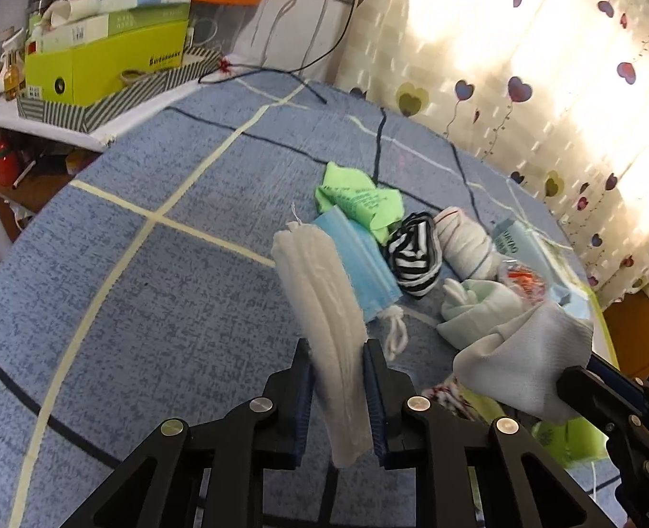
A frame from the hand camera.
[INFO] white rolled sock position in the image: [461, 240]
[INFO] viewer distance to the pale mint sock: 183 mm
[INFO] blue face mask pixel: [361, 259]
